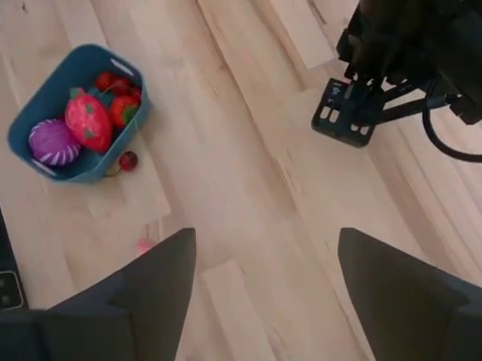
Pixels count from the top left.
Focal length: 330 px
In the camera's image, would moving the magenta-purple ball straight to the right head it toward the red berry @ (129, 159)?

Yes.

When swapping the red berry and the magenta-purple ball, which object travels toward the right of the frame: the magenta-purple ball or the red berry?

The magenta-purple ball.

